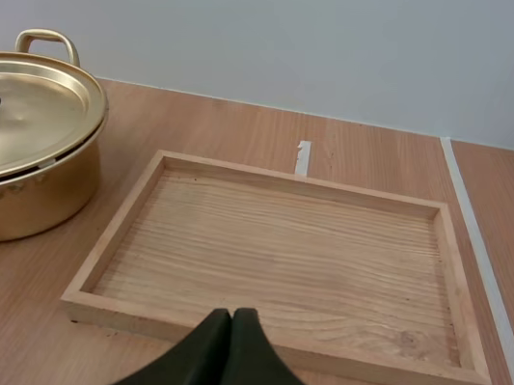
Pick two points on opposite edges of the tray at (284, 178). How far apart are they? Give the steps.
True size ≈ 26.3 cm
Edges: (105, 230), (472, 306)
Apparent size = √((472 − 105)² + (306 − 230)²) = 375 px
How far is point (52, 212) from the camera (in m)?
0.279
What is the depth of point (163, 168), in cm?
33.6
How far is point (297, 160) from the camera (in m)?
0.388
